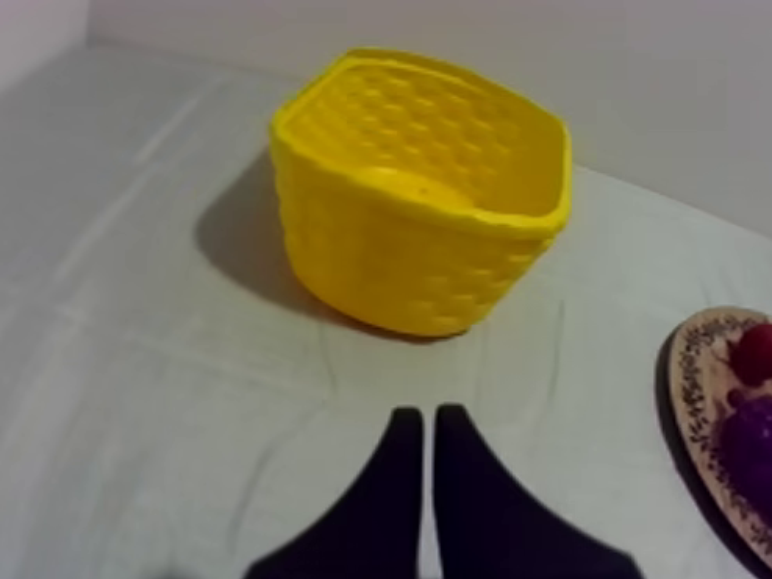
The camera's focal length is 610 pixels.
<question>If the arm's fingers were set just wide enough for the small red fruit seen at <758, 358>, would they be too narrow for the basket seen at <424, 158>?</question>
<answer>Yes.</answer>
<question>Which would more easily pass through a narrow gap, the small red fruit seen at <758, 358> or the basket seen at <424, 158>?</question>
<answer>The small red fruit.</answer>
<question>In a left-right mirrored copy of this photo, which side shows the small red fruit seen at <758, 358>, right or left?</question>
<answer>Left.</answer>
